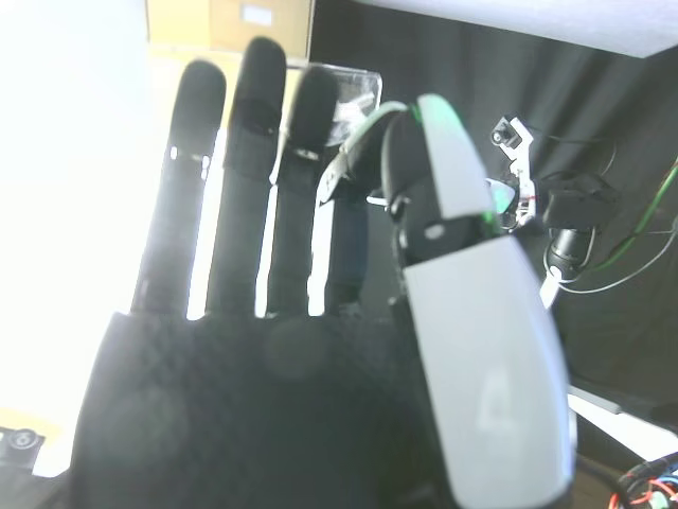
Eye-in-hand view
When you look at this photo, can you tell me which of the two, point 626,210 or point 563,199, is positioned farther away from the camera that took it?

Point 626,210 is deeper.

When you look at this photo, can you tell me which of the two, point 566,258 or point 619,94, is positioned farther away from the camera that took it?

Point 619,94 is deeper.

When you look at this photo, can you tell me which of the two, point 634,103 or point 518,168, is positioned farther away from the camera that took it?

Point 634,103 is deeper.

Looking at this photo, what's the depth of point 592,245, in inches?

Around 20.6 in.

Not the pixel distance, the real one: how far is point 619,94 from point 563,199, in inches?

Around 17.9 in, point to point.

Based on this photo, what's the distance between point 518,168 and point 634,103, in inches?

Estimated: 18.0 in.

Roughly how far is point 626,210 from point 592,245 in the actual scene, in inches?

That's roughly 16.2 in.

